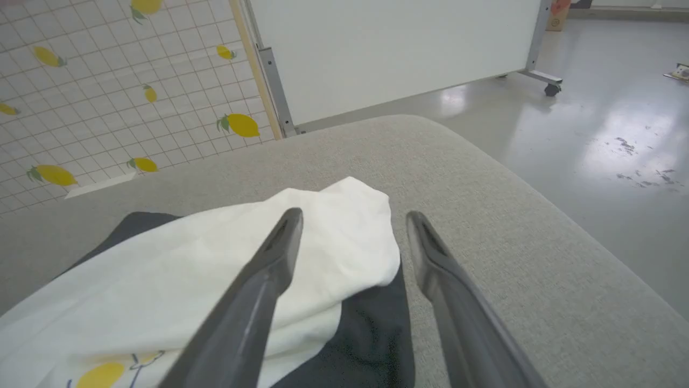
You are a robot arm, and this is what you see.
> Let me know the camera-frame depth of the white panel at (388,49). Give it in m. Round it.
1.05 m.
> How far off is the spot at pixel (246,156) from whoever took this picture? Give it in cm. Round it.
39 cm.
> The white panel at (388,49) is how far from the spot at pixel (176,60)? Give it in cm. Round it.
75 cm.
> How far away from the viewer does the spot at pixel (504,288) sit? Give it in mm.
189 mm.
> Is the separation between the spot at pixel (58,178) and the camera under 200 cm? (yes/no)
Yes.
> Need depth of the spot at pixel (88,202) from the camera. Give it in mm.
346 mm.
